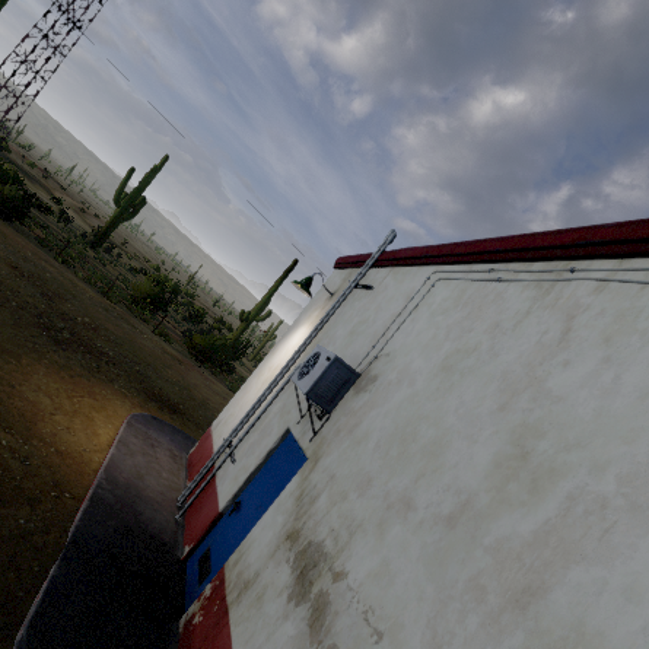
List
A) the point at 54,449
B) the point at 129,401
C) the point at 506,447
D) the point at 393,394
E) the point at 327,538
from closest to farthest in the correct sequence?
the point at 506,447, the point at 327,538, the point at 393,394, the point at 54,449, the point at 129,401

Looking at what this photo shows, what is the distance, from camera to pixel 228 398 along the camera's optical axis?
18.9 m

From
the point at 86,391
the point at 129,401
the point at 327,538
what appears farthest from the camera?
the point at 129,401

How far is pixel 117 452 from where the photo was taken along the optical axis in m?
7.13

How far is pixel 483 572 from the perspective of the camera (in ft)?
7.57

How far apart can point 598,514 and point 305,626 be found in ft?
6.87

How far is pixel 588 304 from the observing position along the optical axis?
3106 mm

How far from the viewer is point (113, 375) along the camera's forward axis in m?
10.5

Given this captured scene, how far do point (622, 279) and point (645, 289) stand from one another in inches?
7.7

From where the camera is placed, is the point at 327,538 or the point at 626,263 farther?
the point at 327,538

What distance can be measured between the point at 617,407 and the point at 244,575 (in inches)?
137

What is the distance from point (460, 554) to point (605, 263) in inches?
85.7

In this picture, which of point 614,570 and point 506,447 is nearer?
point 614,570

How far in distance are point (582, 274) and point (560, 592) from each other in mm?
2202

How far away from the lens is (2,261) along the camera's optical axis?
12511 millimetres

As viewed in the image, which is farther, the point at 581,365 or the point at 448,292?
the point at 448,292

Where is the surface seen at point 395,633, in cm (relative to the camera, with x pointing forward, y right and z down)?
(245, 40, 173)

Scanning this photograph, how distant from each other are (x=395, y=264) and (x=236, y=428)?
348 centimetres

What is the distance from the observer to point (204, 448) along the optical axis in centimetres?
840

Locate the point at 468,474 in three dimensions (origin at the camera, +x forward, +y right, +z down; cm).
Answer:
(287, 91, 95)

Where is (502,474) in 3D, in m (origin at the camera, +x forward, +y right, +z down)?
(2.66, 1.04, 0.89)

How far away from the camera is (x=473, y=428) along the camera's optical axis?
10.3 feet

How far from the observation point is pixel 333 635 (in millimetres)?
2797
